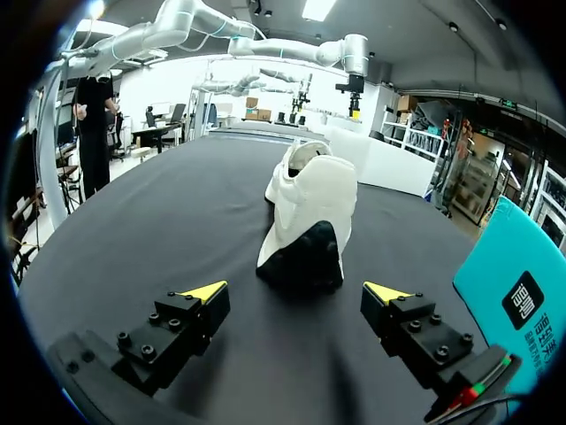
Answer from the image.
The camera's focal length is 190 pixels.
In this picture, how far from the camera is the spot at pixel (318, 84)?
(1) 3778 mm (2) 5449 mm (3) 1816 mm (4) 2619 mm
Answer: 1
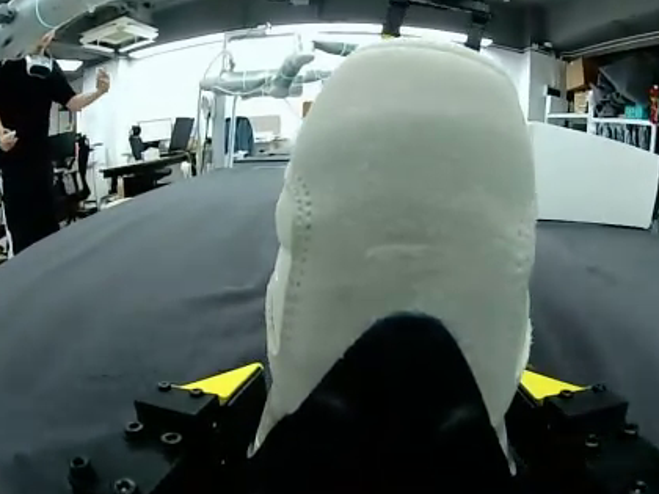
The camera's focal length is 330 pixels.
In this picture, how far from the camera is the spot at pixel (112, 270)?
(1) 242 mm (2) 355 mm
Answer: 1
